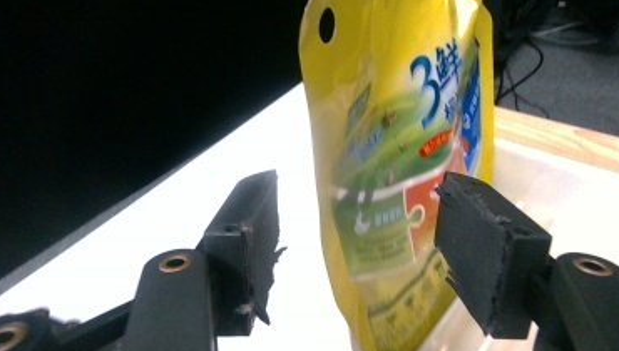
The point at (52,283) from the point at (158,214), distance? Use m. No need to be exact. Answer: 0.11 meters
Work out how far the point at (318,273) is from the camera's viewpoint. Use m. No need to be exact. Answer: 0.28 meters
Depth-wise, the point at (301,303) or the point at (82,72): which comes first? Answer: The point at (301,303)
